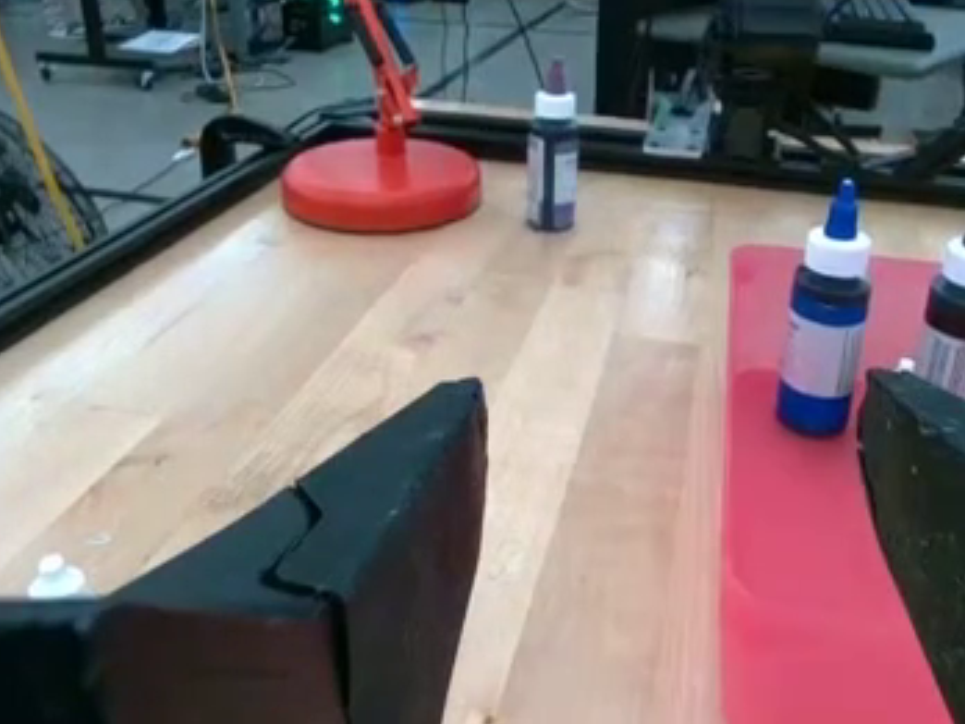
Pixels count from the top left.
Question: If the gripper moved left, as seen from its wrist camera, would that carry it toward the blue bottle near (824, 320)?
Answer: no

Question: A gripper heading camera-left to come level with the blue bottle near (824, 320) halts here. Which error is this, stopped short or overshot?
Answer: overshot

